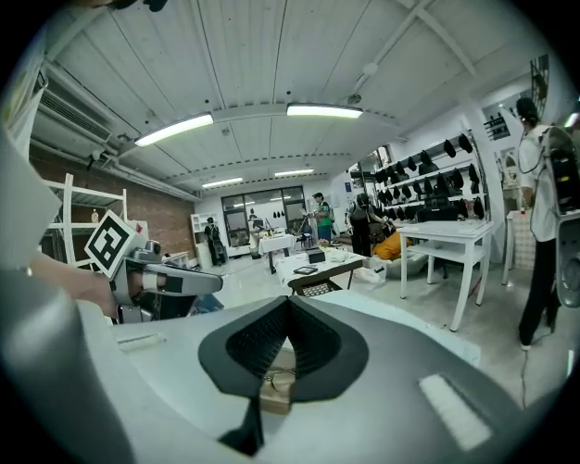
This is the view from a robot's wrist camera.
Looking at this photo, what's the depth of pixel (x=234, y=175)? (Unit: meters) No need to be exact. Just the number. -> 4.0
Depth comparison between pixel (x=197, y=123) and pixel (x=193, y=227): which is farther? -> pixel (x=193, y=227)
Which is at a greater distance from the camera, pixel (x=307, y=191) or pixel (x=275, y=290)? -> pixel (x=307, y=191)
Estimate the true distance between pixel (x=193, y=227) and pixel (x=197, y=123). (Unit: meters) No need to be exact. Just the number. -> 4.0
